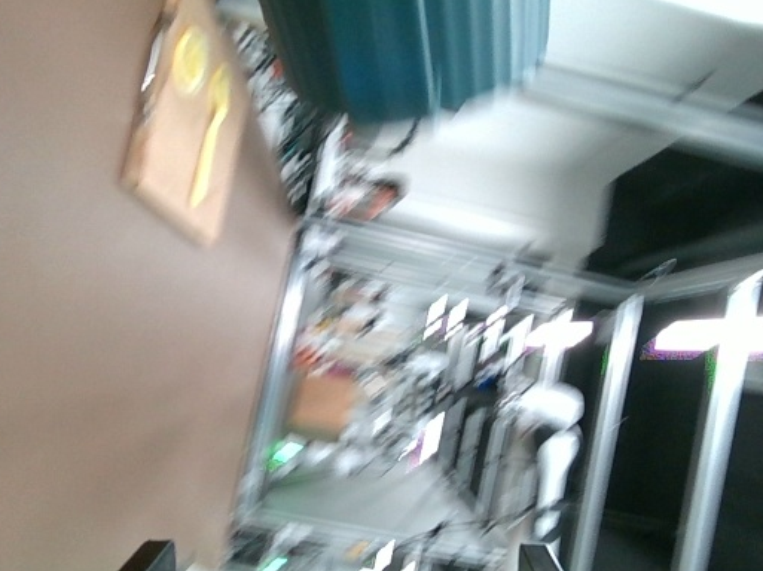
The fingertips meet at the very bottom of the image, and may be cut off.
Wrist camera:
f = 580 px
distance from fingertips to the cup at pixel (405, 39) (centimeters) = 13.3
